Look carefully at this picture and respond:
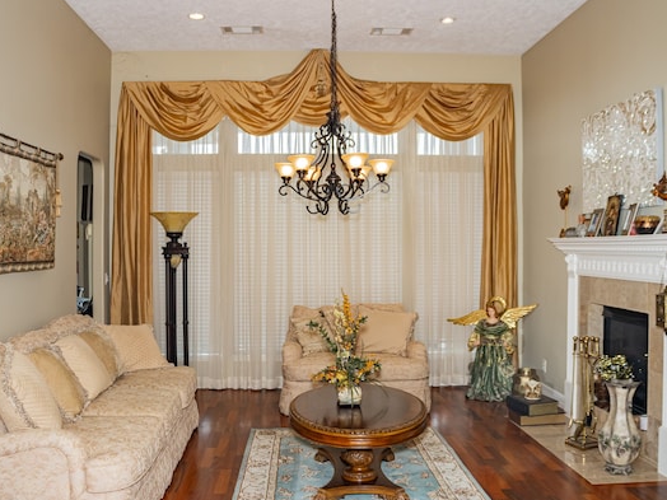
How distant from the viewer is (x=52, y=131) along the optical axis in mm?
4525

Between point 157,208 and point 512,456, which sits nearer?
point 512,456

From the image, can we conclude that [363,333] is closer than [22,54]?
No

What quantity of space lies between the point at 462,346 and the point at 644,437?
2304 millimetres

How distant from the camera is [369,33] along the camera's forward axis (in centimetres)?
548

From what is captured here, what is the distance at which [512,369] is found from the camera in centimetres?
551

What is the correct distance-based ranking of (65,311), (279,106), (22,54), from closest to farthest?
(22,54)
(65,311)
(279,106)

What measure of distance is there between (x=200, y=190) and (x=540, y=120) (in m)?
3.38

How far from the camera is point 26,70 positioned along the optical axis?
407 centimetres

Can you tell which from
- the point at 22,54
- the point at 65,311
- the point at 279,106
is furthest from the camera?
the point at 279,106

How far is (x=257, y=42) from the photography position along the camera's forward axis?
570 centimetres

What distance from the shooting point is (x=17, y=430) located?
2.85 meters

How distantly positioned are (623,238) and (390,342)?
7.12 ft

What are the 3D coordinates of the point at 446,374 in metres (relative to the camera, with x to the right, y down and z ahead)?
(1.15, 1.27, 6.12)

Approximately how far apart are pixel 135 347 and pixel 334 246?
225 centimetres

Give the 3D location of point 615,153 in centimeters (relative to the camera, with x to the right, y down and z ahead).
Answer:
(203, -70, 432)

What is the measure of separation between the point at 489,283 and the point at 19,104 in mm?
4368

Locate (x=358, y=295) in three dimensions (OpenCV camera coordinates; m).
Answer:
(0.25, 0.46, 6.08)

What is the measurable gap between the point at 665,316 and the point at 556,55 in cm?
277

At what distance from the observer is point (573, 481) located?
143 inches

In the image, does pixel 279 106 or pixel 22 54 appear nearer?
pixel 22 54

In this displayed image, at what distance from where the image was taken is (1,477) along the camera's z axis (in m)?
2.71

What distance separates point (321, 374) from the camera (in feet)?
12.2
